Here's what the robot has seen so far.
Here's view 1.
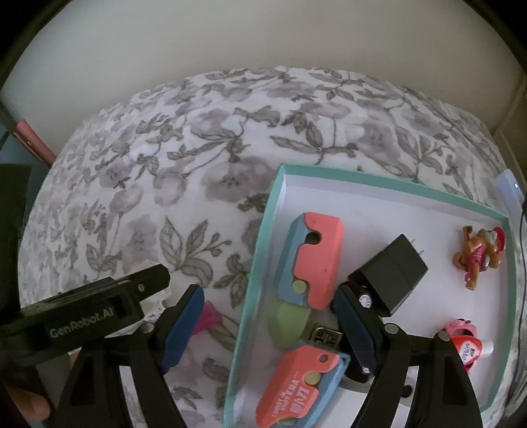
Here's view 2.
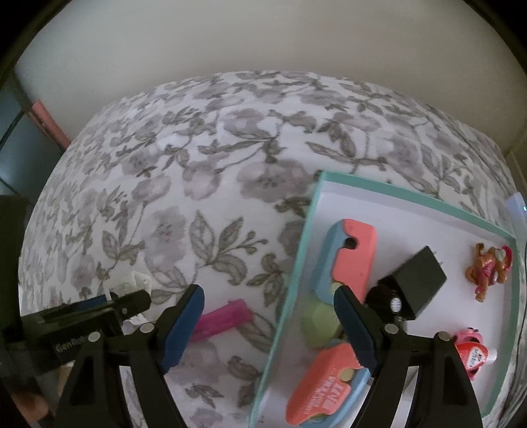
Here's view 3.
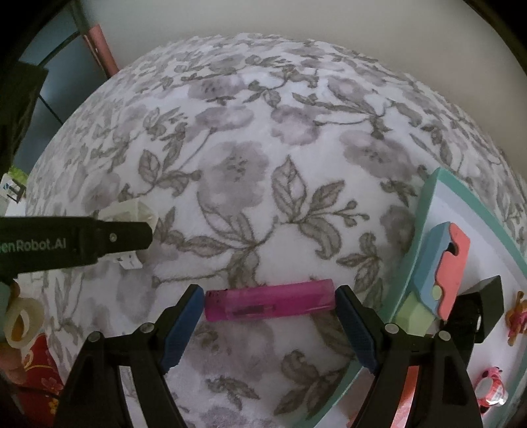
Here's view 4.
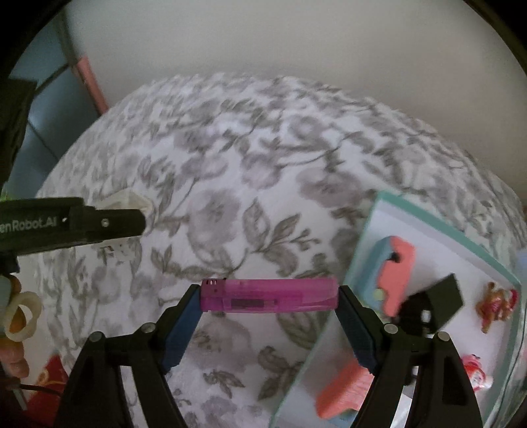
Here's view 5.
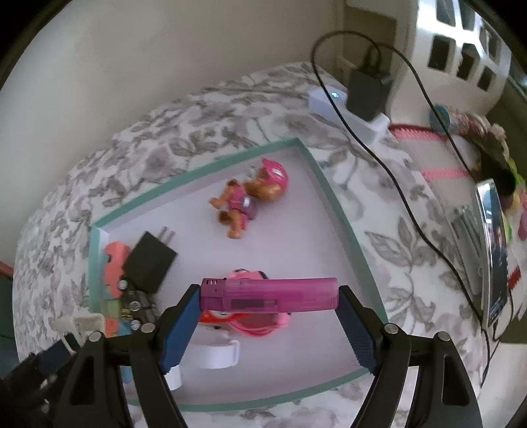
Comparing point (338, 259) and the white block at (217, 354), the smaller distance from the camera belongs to the white block at (217, 354).
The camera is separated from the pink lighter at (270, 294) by 0.107 metres.
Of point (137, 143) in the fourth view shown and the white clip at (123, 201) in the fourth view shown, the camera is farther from point (137, 143) in the fourth view shown.
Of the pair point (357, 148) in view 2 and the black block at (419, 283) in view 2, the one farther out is point (357, 148) in view 2.
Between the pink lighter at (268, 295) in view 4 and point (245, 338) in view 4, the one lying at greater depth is point (245, 338) in view 4.
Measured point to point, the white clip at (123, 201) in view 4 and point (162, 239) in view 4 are 0.088 metres apart.
